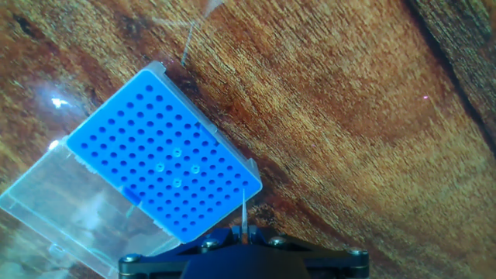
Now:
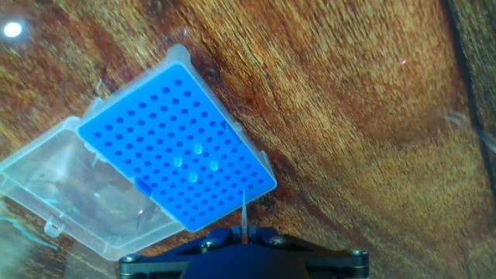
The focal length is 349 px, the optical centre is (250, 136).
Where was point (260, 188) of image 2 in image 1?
[246, 191]
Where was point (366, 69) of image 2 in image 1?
[337, 65]
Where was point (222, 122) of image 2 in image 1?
[196, 124]
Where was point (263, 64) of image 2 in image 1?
[236, 71]
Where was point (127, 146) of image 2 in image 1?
[111, 154]
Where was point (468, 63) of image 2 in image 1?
[442, 47]
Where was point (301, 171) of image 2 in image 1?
[294, 178]
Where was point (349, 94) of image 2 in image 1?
[325, 93]
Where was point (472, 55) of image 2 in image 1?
[444, 39]
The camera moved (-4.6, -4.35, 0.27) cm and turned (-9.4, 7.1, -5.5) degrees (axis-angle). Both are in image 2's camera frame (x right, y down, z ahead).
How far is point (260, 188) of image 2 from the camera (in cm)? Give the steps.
Same point in image 1: (246, 191)
Lens distortion: small
Without the rotation = (246, 191) rotated by (9.4, -7.1, 5.5) degrees = (200, 131)
Disparity in x = 200 - 260 = -60 px
Pixels from centre = 200 - 250 = -50 px
Depth = (focal length * move right - pixels from centre * move ahead) / disparity = (349 * (-4.6) - (-50) * 0.27) / (-60) = (-1605.4 - (-13.5)) / (-60) = -1591.9 / (-60) = 26.5 cm
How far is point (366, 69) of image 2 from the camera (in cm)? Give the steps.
Same point in image 1: (337, 65)
Lens distortion: small
Without the rotation = (337, 65) rotated by (9.4, -7.1, 5.5) degrees = (304, 12)
Disparity in x = 304 - 366 = -62 px
Pixels from centre = 304 - 250 = 54 px
Depth = (focal length * move right - pixels from centre * move ahead) / disparity = (349 * (-4.6) - 54 * 0.27) / (-62) = (-1605.4 - 14.58) / (-62) = -1619.98 / (-62) = 26.1 cm
